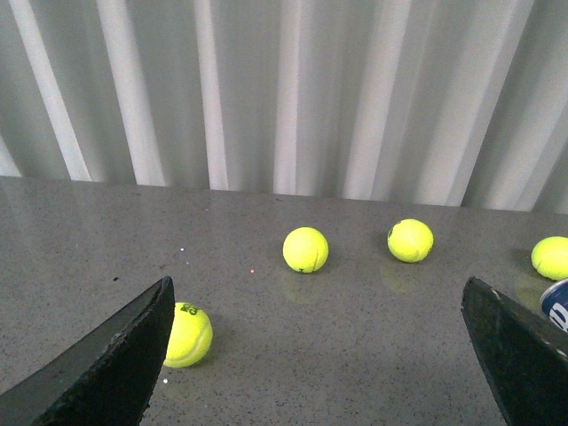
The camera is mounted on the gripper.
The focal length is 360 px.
the surface at (165, 153) depth from viewpoint: 724 millimeters
distance camera to the surface at (47, 259): 534 millimeters
the surface at (47, 259)–the surface at (352, 50) distance: 599 millimeters
camera range to the surface at (352, 50): 608 millimeters
camera range to the surface at (307, 331): 439 millimeters
depth to the surface at (90, 391): 63 millimeters
farther of the surface at (327, 115) and the surface at (52, 254): The surface at (327, 115)
the surface at (327, 115) ↔ the surface at (165, 153) distance: 336 millimeters
